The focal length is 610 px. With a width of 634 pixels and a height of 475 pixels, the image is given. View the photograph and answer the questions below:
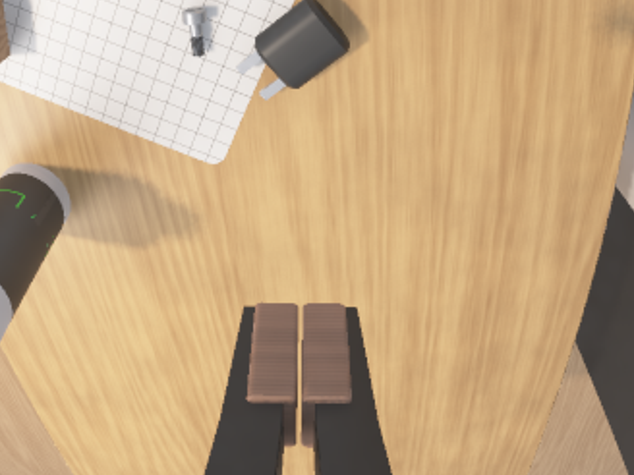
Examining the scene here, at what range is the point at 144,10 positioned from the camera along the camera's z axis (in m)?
0.344

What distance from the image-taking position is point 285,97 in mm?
381

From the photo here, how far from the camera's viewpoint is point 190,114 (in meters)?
0.387

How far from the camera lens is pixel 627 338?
0.940m

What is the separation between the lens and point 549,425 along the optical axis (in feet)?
5.356

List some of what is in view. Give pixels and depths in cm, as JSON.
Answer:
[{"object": "charger", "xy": [298, 47], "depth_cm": 33.4}, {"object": "bolt", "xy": [196, 27], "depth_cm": 34.1}]
